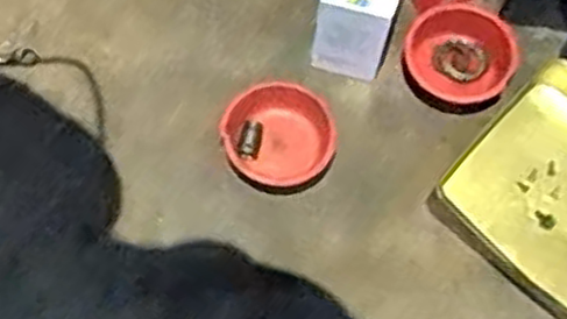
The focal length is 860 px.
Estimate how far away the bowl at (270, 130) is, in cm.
93.3
